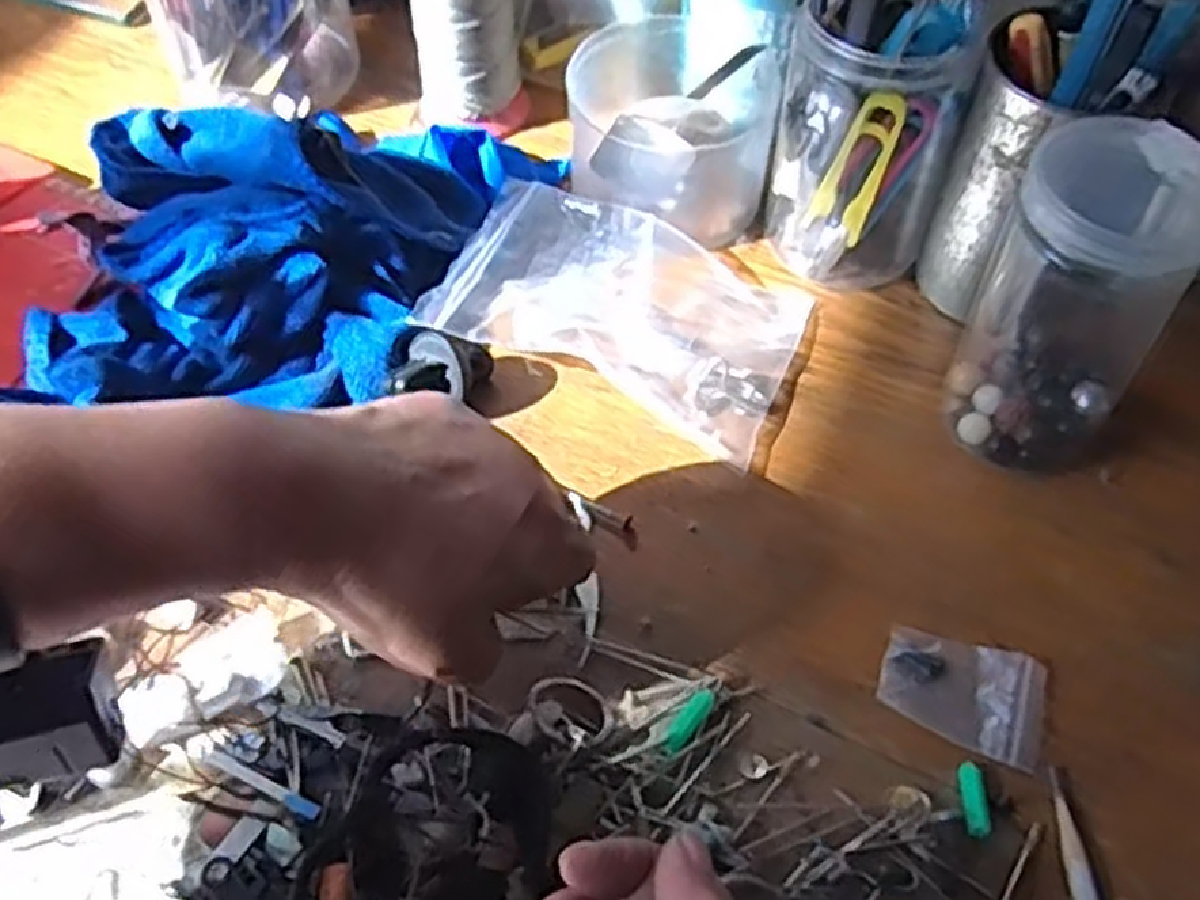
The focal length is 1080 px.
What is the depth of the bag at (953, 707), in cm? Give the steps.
Endpoints: (880, 668), (1046, 718)
Real span ≈ 6.0 cm
Span in pixels = √((1046 − 880)² + (718 − 668)²) = 173 px
Depth = focal length × real span ÷ span in pixels = 1080 × 6.0 ÷ 173 = 37.5 cm
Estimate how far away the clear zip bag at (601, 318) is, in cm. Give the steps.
Endpoints: (469, 238), (784, 383)
Real span ≈ 14.8 cm
Span in pixels = √((784 − 469)² + (383 − 238)²) = 347 px
Depth = focal length × real span ÷ span in pixels = 1080 × 14.8 ÷ 347 = 46.1 cm
